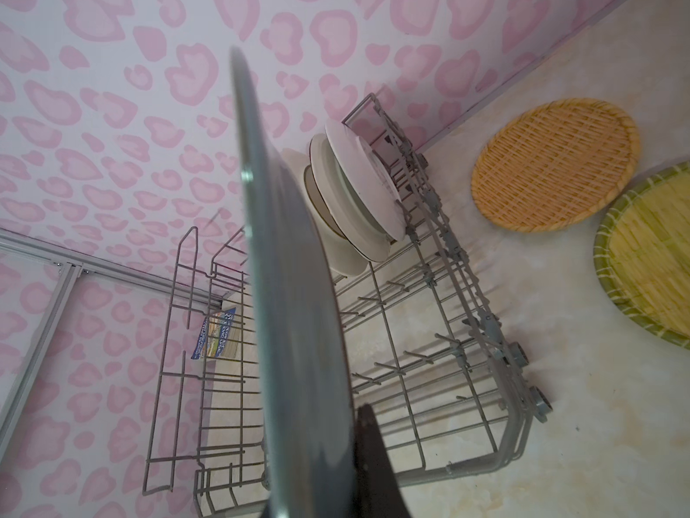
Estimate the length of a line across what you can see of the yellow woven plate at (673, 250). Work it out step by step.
Real size: about 16.5 cm
Opposite edges: (673, 166), (673, 343)
Size in the image = 343 - 166 = 177 px
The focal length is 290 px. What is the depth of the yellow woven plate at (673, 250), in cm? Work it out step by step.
Depth = focal length * real size / size in the image = 290 * 16.5 / 177 = 27.0 cm
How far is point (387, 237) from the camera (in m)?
0.424
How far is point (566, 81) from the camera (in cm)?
41.8
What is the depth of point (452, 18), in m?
0.428
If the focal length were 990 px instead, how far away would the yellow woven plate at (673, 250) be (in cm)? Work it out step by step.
Depth = focal length * real size / size in the image = 990 * 16.5 / 177 = 92.3 cm
